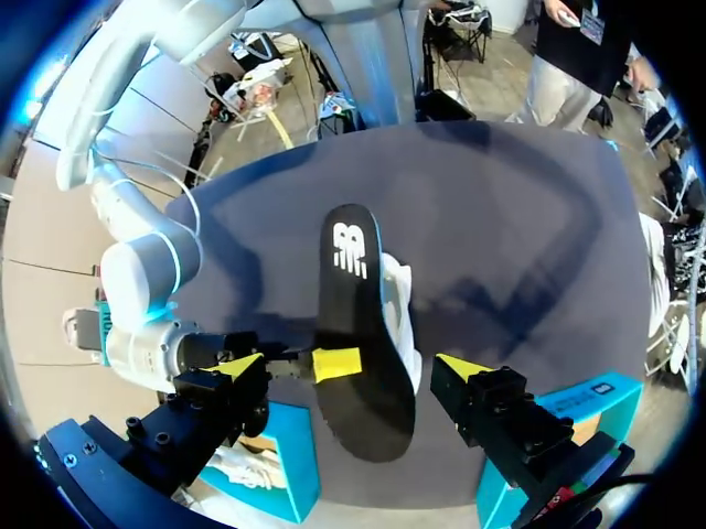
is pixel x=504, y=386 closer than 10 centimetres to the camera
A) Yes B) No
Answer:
A) Yes
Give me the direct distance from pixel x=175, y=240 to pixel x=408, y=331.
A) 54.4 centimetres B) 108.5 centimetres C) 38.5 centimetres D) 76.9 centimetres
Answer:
C) 38.5 centimetres
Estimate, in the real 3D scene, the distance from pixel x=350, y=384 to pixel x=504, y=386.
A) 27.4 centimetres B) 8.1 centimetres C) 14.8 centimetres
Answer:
C) 14.8 centimetres
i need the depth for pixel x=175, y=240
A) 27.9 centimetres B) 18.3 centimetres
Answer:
A) 27.9 centimetres
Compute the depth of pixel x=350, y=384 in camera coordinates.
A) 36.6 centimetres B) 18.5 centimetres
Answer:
B) 18.5 centimetres
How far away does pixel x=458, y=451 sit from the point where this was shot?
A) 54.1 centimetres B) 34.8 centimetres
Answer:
B) 34.8 centimetres
